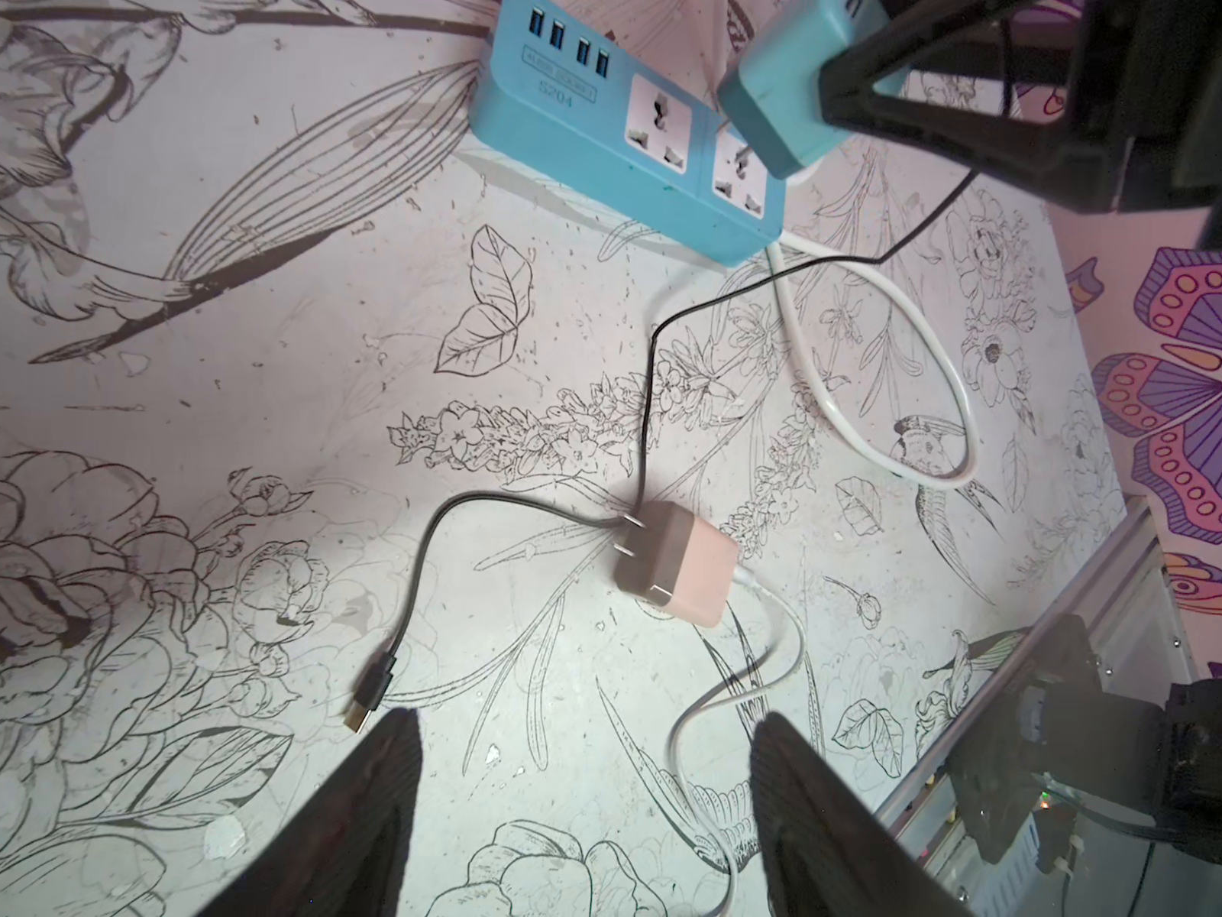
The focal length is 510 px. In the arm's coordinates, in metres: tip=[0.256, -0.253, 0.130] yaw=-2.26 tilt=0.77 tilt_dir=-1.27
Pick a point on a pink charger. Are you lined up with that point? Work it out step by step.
Pink charger: at (673, 564)
Where the gripper would land if lowered straight down: (444, 634)
Offset right in the picture: about 0.089 m
Offset up in the picture: about 0.023 m
Picture right, in the arm's axes = (cos(yaw), sin(yaw)) = (cos(-2.26), sin(-2.26)) = (-0.636, -0.772)
Picture up, in the arm's axes = (-sin(yaw), cos(yaw)) = (0.772, -0.636)
Move = offset right * picture right + offset up * picture up = 0.089 * (-0.636, -0.772) + 0.023 * (0.772, -0.636) = (-0.039, -0.083) m
New position = tip + move = (0.256, -0.253) + (-0.039, -0.083) = (0.217, -0.336) m
Length of the move = sqrt((-0.039)^2 + (-0.083)^2) = 0.092 m
Lined up (within 0.02 m)? 0.092 >= 0.02, so no
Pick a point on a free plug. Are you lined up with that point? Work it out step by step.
Free plug: at (367, 690)
Where the gripper would land if lowered straight down: (444, 634)
Offset right in the picture: about -0.027 m
Offset up in the picture: about -0.014 m
Picture right, in the arm's axes = (cos(yaw), sin(yaw)) = (cos(-2.26), sin(-2.26)) = (-0.636, -0.772)
Picture up, in the arm's axes = (-sin(yaw), cos(yaw)) = (0.772, -0.636)
Move = offset right * picture right + offset up * picture up = -0.027 * (-0.636, -0.772) + (-0.014) * (0.772, -0.636) = (0.006, 0.030) m
New position = tip + move = (0.256, -0.253) + (0.006, 0.030) = (0.262, -0.223) m
Length of the move = sqrt(0.006^2 + 0.030^2) = 0.031 m
Lined up (within 0.02 m)? 0.031 >= 0.02, so no
